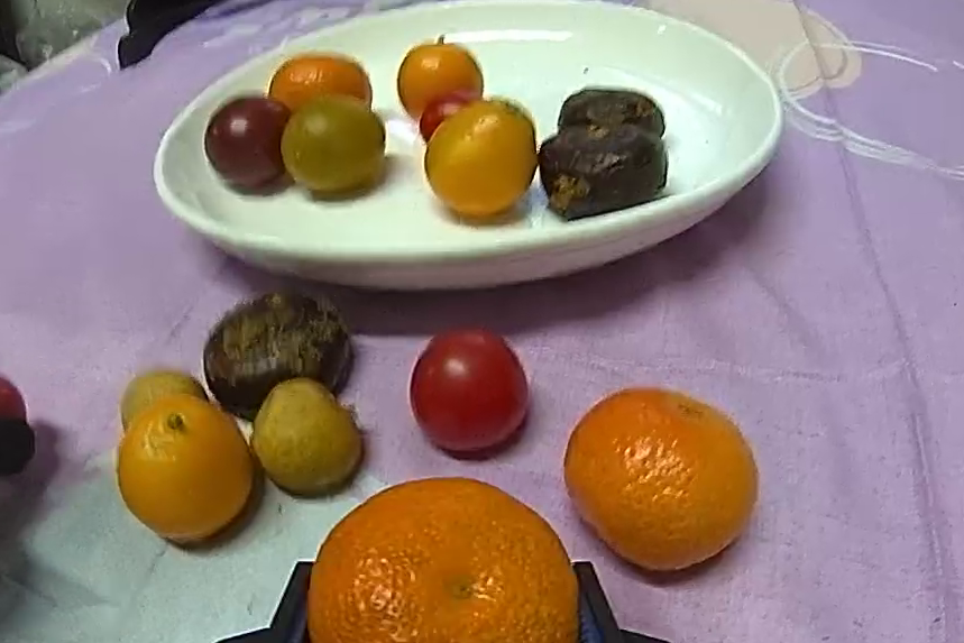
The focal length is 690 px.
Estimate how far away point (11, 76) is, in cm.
95.6
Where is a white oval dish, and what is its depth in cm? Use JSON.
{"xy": [539, 48], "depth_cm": 32.6}
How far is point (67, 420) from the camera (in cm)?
20.5
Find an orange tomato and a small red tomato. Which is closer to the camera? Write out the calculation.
Orange tomato: at (483, 155), depth ~ 20.7 cm
Small red tomato: at (470, 387), depth ~ 16.3 cm
Comparison: 16.3 < 20.7
Answer: small red tomato
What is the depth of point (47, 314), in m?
0.245
